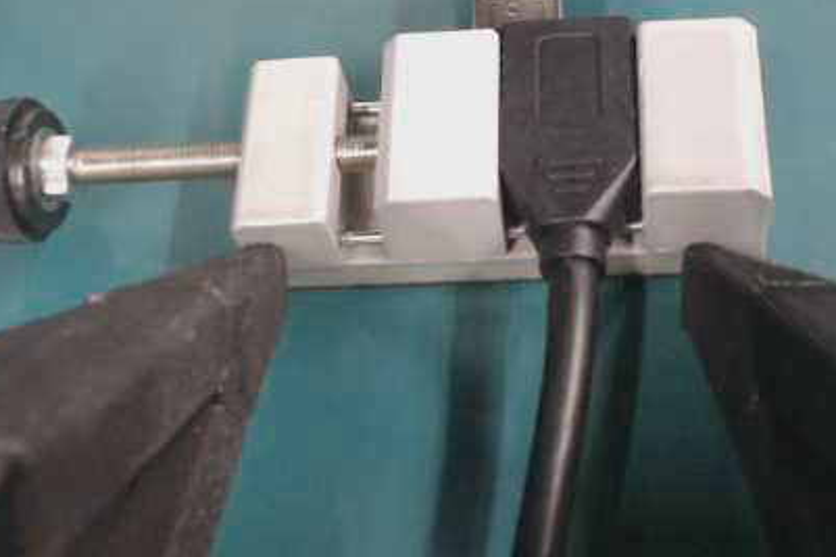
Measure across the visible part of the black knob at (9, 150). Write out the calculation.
True span ≈ 1.9 cm
Opposite edges: (9, 99), (9, 240)
Span in pixels = 240 − 99 = 141 px
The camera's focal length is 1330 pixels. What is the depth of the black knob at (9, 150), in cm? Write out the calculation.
Distance = focal length × true span / span in pixels = 1330 × 1.9 / 141 = 17.9 cm
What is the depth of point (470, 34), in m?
0.168
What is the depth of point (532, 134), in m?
0.160
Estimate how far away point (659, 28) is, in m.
0.165
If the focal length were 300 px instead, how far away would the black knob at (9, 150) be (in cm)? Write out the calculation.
Distance = focal length × true span / span in pixels = 300 × 1.9 / 141 = 4.0 cm
